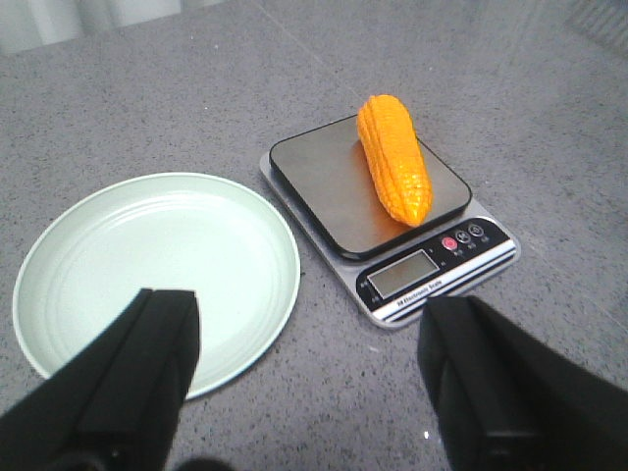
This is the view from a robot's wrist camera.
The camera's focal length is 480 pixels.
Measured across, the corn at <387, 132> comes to 4.3cm.
